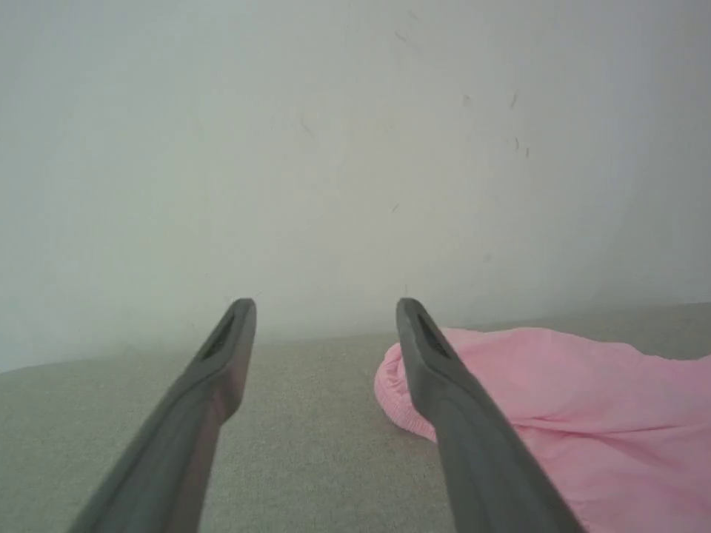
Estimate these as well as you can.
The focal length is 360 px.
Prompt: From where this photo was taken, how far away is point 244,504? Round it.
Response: 23 centimetres

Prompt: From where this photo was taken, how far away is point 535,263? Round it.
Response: 58 centimetres

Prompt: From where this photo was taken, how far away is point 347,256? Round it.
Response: 52 centimetres

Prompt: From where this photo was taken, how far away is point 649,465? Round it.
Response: 25 centimetres

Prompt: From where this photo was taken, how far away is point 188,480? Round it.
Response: 6 centimetres

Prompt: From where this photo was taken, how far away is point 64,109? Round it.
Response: 38 centimetres

